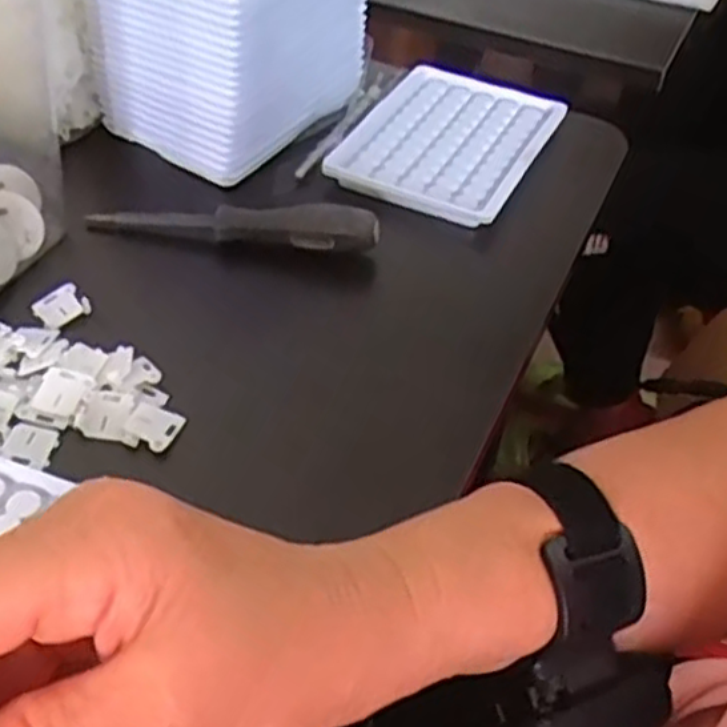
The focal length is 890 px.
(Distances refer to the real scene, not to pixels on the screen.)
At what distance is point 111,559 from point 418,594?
8.6 centimetres

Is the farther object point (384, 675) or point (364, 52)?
point (364, 52)

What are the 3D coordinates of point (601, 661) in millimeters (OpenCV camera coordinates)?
(75, 94, 275)

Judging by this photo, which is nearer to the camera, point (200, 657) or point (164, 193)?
point (200, 657)

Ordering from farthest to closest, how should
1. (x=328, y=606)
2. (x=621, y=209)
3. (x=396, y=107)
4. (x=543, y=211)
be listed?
(x=621, y=209), (x=396, y=107), (x=543, y=211), (x=328, y=606)

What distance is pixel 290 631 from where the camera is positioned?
0.208 m

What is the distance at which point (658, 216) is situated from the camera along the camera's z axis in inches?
32.20

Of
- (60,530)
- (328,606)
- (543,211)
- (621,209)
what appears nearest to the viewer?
(60,530)

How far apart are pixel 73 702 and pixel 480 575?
0.373 ft

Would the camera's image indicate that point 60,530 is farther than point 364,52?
No

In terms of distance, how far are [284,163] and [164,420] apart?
7.21 inches

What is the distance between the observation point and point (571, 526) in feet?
0.903

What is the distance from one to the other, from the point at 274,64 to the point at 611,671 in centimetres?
33.9

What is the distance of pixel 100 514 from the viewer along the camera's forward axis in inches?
7.79

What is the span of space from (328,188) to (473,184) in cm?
7.7

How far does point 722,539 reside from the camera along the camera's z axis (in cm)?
29.3

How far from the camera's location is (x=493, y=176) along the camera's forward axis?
479 mm

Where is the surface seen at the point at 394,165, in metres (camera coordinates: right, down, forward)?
(0.017, -0.106, 0.483)

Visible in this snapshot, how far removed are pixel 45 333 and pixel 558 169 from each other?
0.284 metres

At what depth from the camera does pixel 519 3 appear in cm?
68.2

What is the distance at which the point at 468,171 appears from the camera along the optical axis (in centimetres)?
48.3

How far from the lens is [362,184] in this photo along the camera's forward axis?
1.553 ft

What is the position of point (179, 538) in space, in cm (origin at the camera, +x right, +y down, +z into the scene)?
(-4.3, 4.1, 20.5)
